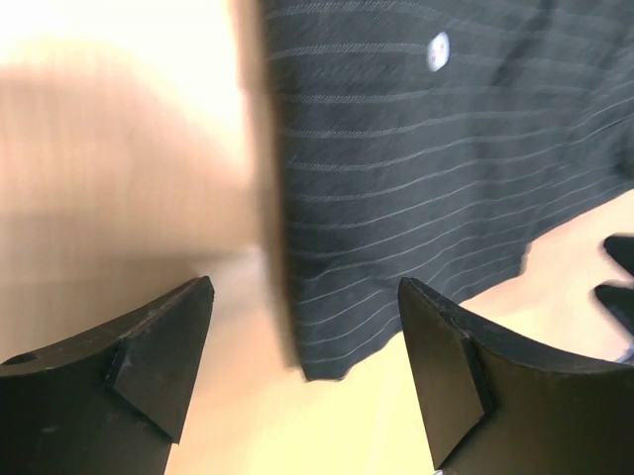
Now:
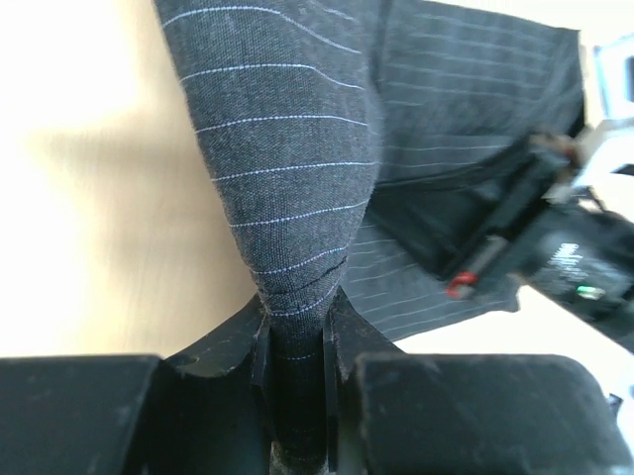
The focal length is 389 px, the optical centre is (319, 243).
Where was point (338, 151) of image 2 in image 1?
moved
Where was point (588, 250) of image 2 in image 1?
out of view
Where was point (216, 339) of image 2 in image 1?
on the gripper
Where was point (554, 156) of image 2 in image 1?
moved
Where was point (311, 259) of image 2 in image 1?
moved
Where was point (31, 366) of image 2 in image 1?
on the gripper
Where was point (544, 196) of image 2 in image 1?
out of view
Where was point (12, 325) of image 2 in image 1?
out of view
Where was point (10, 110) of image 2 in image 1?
out of view
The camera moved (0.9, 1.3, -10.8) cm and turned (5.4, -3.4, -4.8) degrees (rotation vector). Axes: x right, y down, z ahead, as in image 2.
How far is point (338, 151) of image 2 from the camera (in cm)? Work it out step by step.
Same point in image 1: it moved, so can't triangulate
Depth by eye ~ 10.2 cm
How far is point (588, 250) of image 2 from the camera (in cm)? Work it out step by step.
Same point in image 1: out of view, so can't triangulate
Depth by eye ~ 20.1 cm
